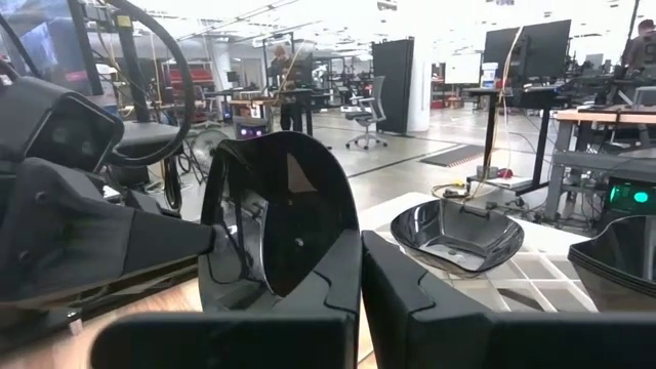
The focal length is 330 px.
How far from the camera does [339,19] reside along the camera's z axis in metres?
5.246

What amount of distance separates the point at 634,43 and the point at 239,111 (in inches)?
167.90

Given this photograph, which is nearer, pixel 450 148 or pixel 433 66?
pixel 450 148

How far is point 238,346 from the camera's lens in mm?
36

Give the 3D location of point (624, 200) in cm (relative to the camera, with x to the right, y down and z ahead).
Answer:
(193.7, 8.8, 215.9)

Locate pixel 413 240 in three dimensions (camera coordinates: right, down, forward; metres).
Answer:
(0.062, 0.039, 0.241)

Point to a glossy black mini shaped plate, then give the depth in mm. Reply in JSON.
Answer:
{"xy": [282, 205], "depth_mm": 147}

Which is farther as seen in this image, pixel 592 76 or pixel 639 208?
pixel 592 76

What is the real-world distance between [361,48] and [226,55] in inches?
83.83

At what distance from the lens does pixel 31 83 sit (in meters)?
0.189

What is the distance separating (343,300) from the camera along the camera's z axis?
0.062 metres

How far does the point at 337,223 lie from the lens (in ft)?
0.436

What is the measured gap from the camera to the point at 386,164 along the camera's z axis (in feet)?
13.380

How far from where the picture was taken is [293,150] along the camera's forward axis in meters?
0.136

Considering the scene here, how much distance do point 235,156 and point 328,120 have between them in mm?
5679

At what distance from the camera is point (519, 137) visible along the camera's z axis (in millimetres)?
3717

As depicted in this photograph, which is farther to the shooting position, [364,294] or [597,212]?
[597,212]

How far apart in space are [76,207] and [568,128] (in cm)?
303.0
